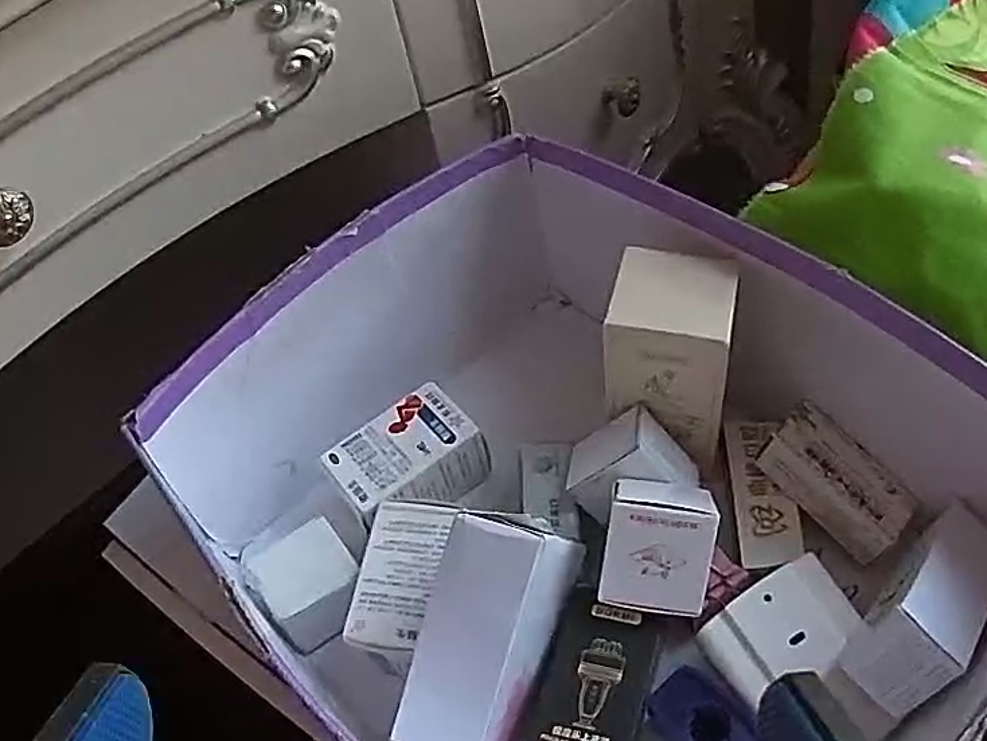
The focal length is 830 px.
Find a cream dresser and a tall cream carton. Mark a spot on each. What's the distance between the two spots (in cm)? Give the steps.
Cream dresser: at (35, 148), depth ~ 32.1 cm
Tall cream carton: at (670, 330), depth ~ 31.7 cm
Gap in the image plane ~ 28.5 cm
Depth gap = 32.1 - 31.7 = 0.4 cm
Straight-line distance = sqrt(gap in the image plane**2 + depth gap**2) = sqrt(28.5**2 + 0.4**2) = 28.5 cm
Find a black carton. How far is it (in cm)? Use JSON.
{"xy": [589, 699], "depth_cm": 29.7}
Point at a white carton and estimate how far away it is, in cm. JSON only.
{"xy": [486, 659], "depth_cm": 27.6}
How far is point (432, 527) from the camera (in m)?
0.355
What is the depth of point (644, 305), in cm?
32.6
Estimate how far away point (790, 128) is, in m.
0.646
